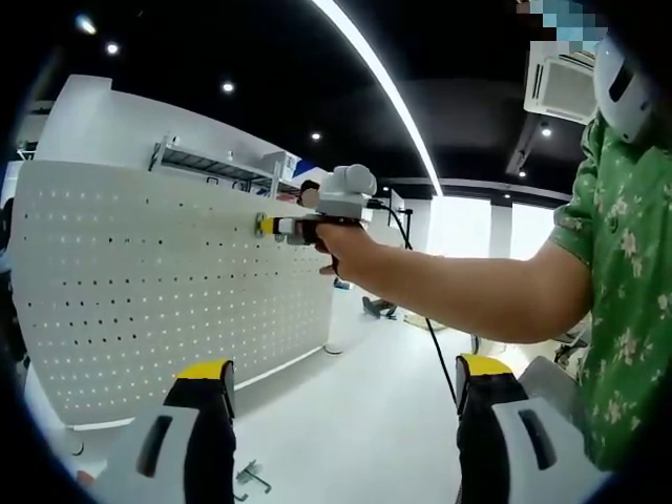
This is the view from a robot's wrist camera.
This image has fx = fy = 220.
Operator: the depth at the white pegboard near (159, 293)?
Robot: Approx. 225mm
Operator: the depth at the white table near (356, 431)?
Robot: Approx. 288mm
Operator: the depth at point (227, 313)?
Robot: Approx. 333mm
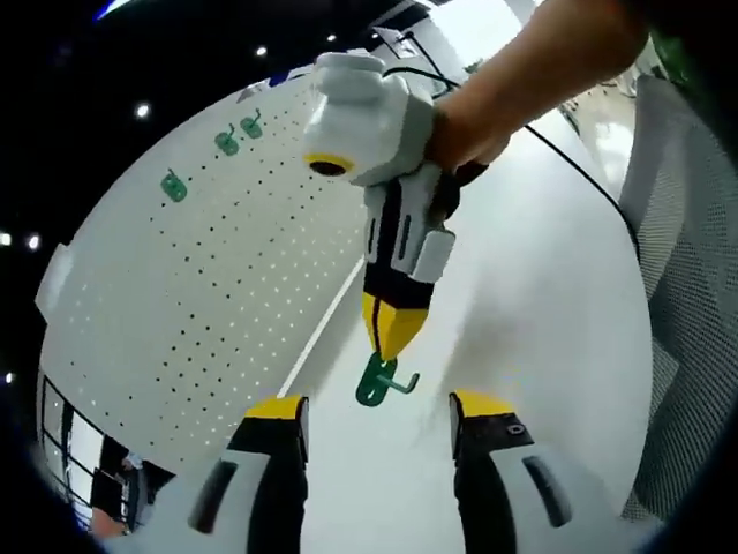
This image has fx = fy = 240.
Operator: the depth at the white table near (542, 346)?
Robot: Approx. 165mm
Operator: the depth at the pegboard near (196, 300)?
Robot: Approx. 251mm
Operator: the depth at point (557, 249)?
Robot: Approx. 210mm
